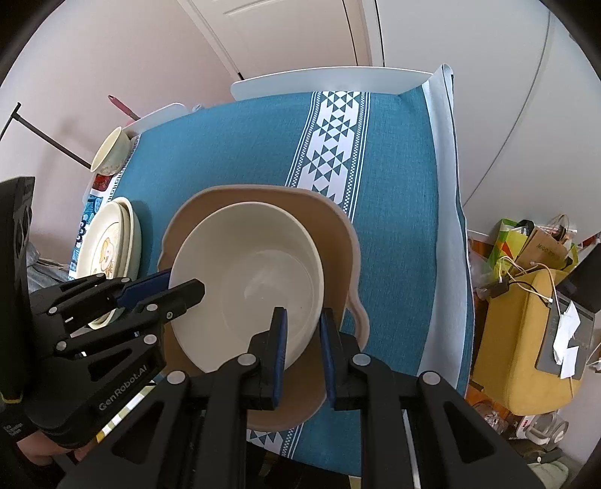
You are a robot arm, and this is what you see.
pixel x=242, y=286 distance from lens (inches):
6.2
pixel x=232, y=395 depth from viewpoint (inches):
2.3
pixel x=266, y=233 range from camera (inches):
5.6
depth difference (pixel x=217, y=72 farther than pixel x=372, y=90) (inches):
31.4
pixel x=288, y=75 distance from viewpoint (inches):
9.1
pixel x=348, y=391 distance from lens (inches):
2.5
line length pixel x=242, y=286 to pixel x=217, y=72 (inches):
58.2
